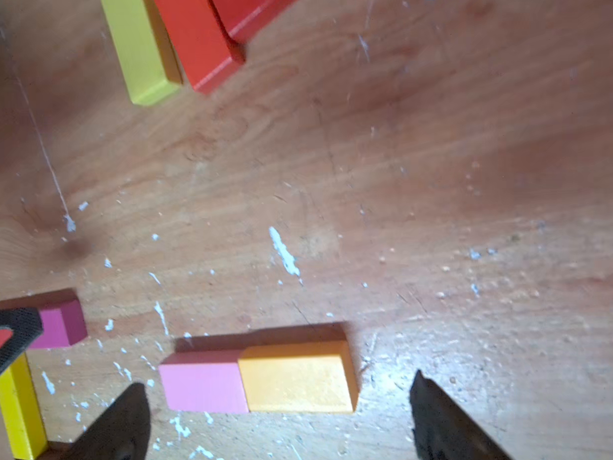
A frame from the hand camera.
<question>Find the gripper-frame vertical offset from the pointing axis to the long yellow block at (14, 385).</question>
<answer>down 6.7 inches</answer>
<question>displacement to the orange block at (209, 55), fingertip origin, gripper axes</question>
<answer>left 1.6 inches, up 3.0 inches and forward 5.1 inches</answer>
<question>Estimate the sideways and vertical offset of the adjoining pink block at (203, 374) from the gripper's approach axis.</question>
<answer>left 1.9 inches and down 3.2 inches</answer>
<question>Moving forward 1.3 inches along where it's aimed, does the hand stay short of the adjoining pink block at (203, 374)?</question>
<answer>yep</answer>
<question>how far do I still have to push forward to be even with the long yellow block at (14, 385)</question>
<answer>around 5.3 inches</answer>
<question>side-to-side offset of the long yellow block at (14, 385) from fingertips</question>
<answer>left 9.3 inches</answer>
